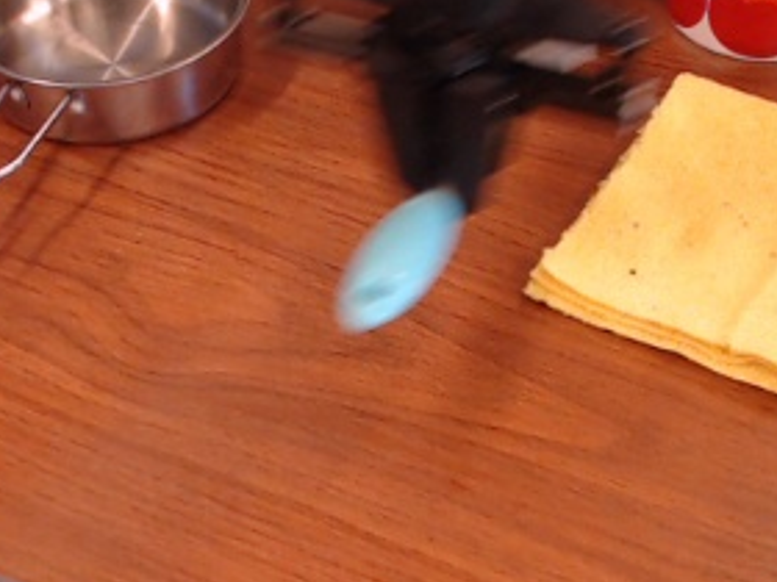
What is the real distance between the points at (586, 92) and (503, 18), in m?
0.029
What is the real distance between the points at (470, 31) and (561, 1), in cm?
2.4
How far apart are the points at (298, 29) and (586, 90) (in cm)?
8.0
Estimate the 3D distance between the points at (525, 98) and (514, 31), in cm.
2.5
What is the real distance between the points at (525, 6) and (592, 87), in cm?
2.6
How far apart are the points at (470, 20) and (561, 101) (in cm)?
3.4
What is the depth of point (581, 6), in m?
0.418
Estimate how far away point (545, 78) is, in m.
0.427
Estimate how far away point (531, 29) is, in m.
0.412
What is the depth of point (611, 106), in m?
0.425
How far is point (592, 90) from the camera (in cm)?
42.4
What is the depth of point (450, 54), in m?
0.435
